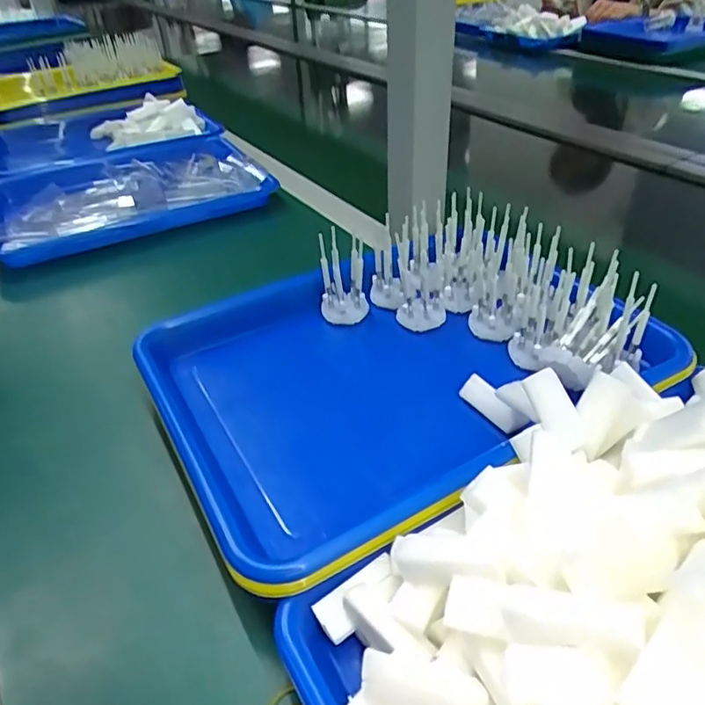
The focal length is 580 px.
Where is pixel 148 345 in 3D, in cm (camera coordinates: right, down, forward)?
(-15.4, -0.5, 43.4)

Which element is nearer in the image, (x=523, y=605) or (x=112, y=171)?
(x=523, y=605)

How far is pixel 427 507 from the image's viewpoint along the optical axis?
11.69 inches

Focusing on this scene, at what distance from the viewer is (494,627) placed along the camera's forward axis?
0.212 m

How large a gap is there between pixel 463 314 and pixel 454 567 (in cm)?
27.5

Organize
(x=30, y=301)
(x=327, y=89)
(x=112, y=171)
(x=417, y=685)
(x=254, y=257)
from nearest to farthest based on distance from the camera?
1. (x=417, y=685)
2. (x=30, y=301)
3. (x=254, y=257)
4. (x=112, y=171)
5. (x=327, y=89)

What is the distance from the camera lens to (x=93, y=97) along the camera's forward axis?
3.509 feet

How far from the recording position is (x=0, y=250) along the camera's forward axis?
2.051ft

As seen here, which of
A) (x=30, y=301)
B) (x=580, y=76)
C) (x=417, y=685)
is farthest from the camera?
(x=580, y=76)

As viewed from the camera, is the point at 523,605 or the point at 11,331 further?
the point at 11,331

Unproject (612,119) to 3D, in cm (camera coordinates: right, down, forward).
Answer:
(83.9, -75.1, 185.8)

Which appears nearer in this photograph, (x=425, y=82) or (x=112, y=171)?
(x=425, y=82)

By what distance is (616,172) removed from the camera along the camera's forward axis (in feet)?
6.732

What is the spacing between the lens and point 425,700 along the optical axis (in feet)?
0.673

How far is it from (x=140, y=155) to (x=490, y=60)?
116.1cm

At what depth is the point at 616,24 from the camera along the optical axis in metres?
1.529

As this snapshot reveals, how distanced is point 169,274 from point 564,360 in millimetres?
462

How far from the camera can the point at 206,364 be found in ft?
1.450

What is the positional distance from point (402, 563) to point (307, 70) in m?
2.212

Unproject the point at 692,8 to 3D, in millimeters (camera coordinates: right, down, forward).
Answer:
(929, -941, 1572)

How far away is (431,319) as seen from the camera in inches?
18.21

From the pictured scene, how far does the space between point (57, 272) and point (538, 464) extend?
22.01 inches

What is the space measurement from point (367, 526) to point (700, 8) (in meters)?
1.871
